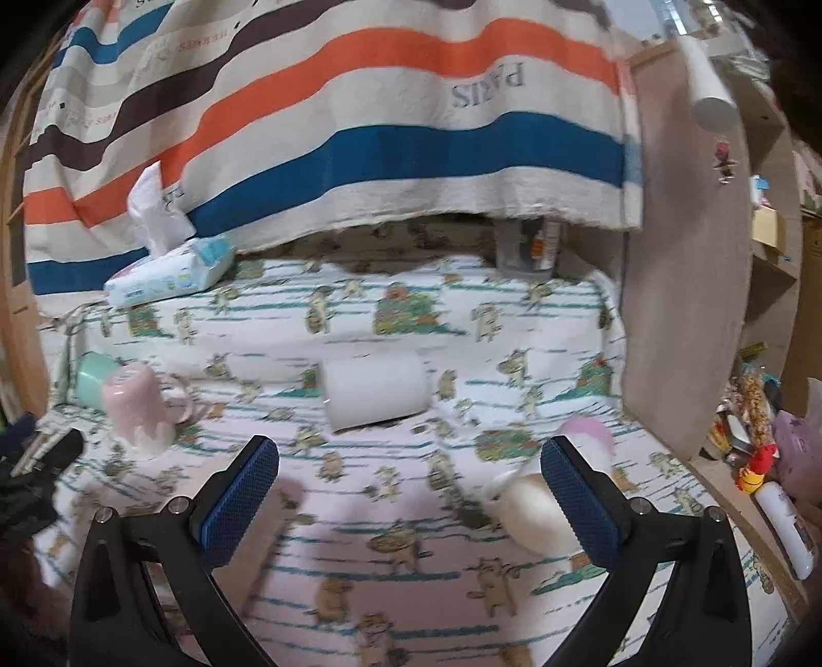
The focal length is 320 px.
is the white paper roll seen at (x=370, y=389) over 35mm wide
Yes.
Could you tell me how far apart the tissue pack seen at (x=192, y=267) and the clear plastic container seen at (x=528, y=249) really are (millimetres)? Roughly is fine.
approx 417mm
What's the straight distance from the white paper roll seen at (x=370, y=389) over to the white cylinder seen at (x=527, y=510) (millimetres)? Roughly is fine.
Just about 190mm.
